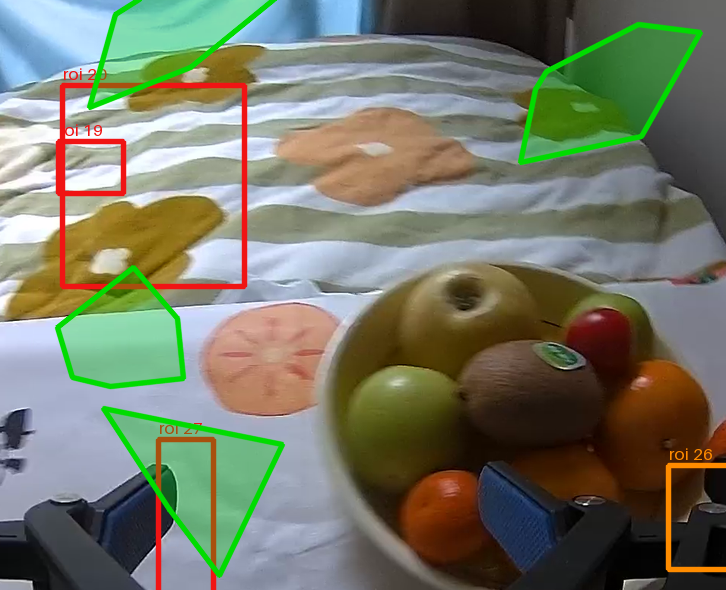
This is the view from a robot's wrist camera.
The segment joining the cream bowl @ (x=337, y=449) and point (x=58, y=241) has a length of 25.3 inches.
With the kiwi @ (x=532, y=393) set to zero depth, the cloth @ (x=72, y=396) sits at 3.2 inches.
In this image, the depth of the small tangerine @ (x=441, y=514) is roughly 7.9 inches.
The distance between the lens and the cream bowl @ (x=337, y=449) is 9.3 inches.
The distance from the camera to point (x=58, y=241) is 27.9 inches.
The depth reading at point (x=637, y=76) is 42.6 inches.
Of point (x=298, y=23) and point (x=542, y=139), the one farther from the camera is point (x=298, y=23).
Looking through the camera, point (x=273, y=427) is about 11.1 inches away.
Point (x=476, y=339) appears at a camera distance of 9.9 inches.
